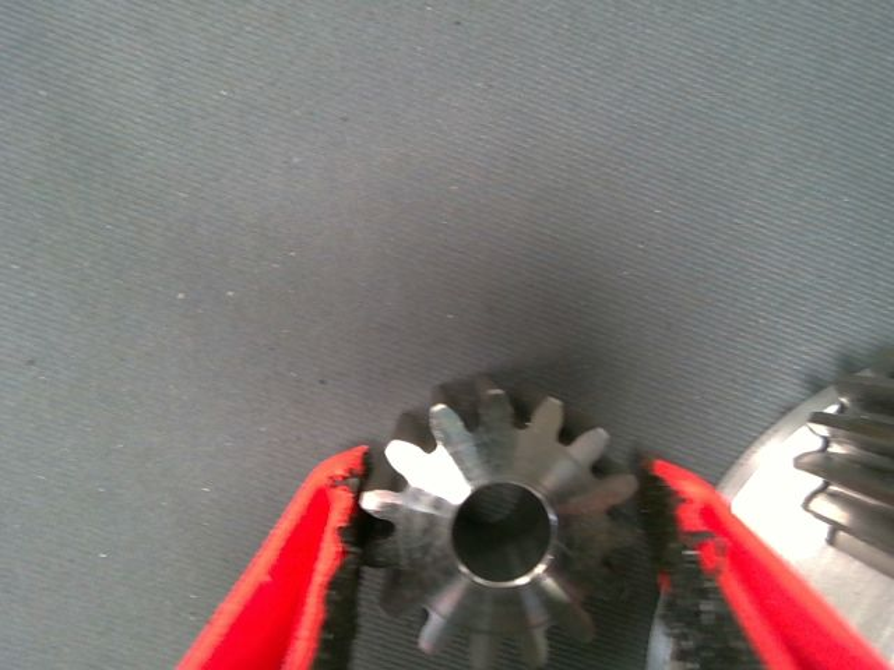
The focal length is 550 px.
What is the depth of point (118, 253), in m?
0.098
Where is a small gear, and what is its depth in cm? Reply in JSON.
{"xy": [535, 496], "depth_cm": 7.8}
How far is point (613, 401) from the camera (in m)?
0.105
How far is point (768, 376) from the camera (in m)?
0.106
